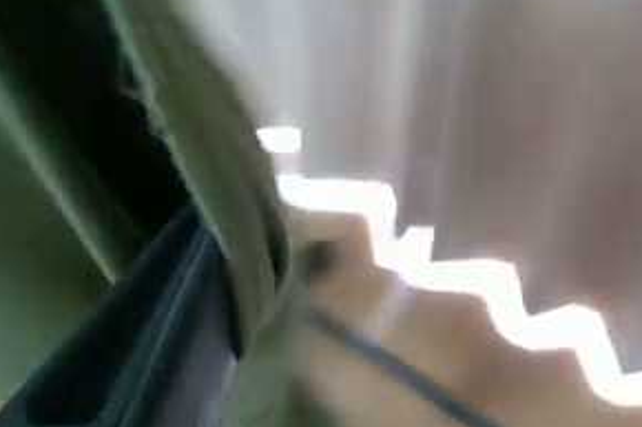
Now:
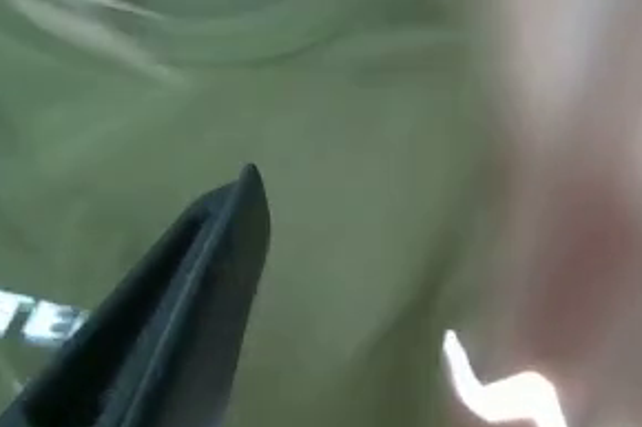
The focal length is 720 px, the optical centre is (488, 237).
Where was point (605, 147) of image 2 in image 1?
out of view
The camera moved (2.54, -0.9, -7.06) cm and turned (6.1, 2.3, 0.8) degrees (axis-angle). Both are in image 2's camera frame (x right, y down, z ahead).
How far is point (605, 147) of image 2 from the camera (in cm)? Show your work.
Same point in image 1: out of view, so can't triangulate
Depth by eye ≈ 72.8 cm
